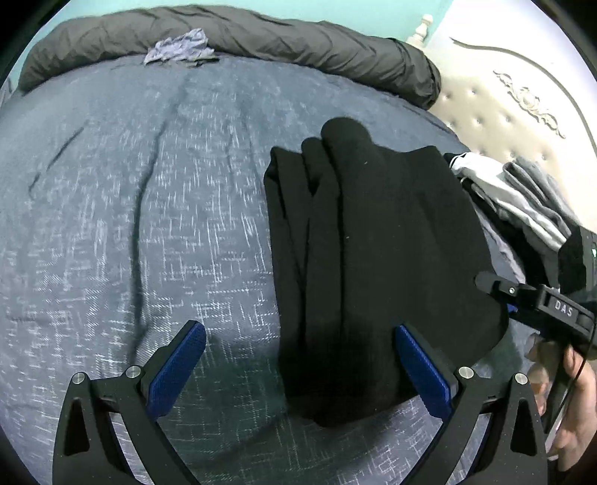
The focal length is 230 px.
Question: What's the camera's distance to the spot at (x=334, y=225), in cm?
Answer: 14 cm

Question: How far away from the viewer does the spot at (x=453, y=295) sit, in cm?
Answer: 13 cm

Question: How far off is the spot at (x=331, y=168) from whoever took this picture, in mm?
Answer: 154 mm

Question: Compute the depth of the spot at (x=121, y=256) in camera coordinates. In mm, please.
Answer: 125 mm

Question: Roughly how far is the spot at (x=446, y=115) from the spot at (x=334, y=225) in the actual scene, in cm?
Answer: 101 cm

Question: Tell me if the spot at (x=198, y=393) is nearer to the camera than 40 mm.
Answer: Nope

